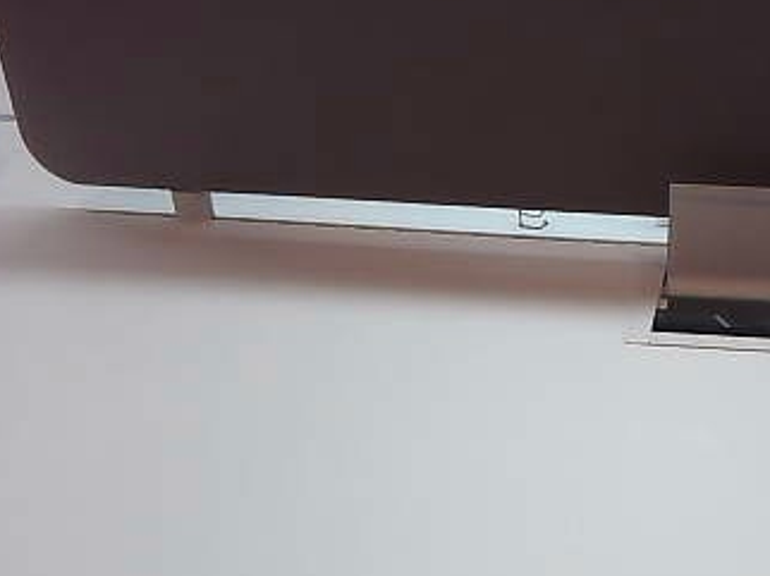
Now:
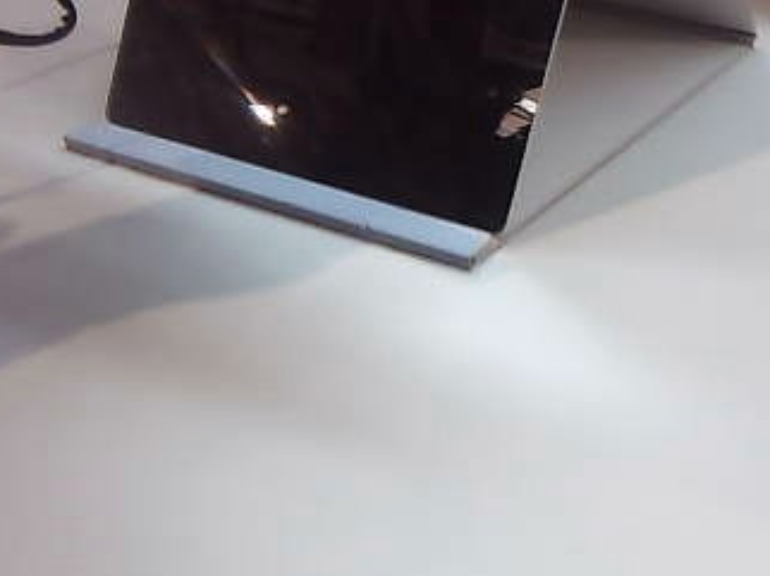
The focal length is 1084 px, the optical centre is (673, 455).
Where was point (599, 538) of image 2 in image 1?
out of view
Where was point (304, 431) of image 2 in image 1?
out of view
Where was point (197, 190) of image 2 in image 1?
out of view
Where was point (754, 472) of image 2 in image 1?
out of view
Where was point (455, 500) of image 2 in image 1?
out of view
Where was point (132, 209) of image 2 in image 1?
out of view
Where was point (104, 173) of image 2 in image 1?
out of view
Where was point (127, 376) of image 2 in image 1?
out of view
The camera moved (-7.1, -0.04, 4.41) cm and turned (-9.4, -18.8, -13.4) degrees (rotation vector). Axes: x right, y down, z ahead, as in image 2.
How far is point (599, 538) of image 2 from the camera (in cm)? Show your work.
Match in image 1: out of view, so can't triangulate
Estimated depth ≈ 28.0 cm
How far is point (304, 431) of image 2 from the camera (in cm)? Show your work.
Match in image 1: out of view, so can't triangulate
Estimated depth ≈ 31.0 cm
